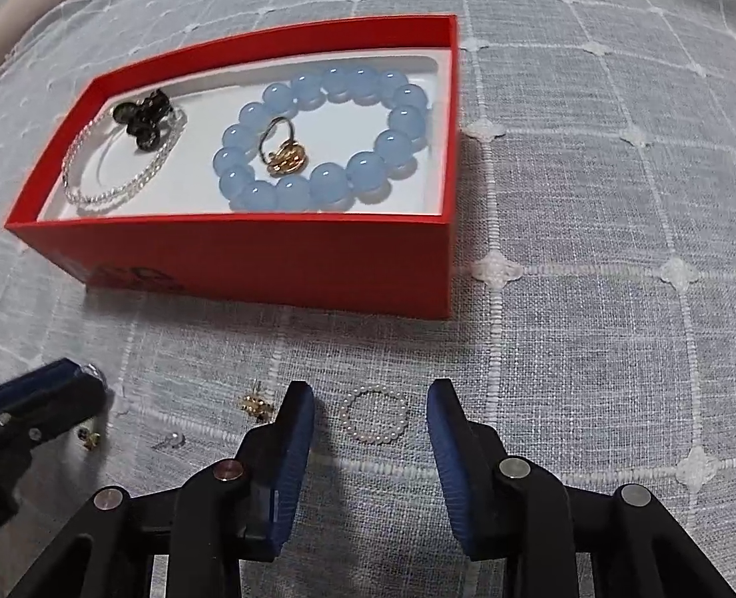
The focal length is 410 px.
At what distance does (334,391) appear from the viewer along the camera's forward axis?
0.129 m

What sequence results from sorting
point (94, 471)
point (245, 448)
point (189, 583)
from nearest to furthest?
point (189, 583) → point (245, 448) → point (94, 471)

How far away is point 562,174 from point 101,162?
0.198m

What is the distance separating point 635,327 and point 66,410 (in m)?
0.205

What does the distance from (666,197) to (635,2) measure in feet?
0.615

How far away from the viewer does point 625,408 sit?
0.107m

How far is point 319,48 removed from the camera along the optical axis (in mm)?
136

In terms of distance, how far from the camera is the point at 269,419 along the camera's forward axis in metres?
0.129

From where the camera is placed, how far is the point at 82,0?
438mm

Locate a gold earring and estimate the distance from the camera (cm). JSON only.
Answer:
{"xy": [256, 405], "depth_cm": 13.2}

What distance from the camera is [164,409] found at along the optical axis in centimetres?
13.9

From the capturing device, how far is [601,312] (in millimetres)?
120

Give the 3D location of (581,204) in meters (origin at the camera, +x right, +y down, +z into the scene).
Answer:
(0.081, -0.035, 0.138)

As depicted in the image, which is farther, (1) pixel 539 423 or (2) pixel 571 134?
(2) pixel 571 134

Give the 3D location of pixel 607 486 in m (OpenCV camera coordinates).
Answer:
(0.071, 0.056, 0.098)

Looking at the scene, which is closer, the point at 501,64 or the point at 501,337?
the point at 501,337

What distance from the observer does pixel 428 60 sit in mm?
125

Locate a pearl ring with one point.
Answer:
(375, 415)

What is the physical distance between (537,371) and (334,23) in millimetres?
139
